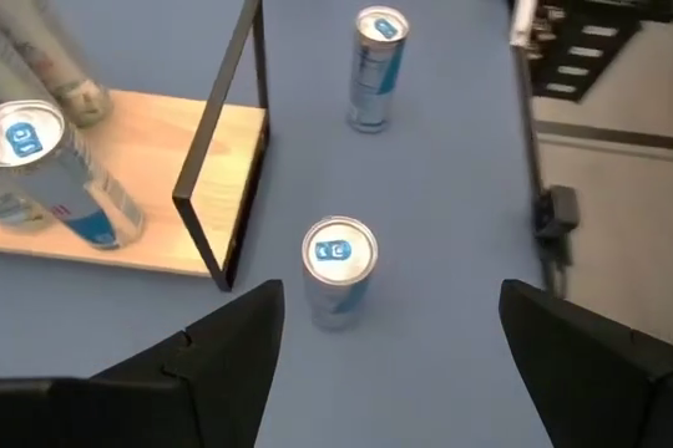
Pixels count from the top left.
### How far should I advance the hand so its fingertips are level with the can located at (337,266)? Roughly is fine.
19 cm

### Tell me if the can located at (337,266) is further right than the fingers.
nope

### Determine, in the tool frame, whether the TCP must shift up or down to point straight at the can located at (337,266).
down

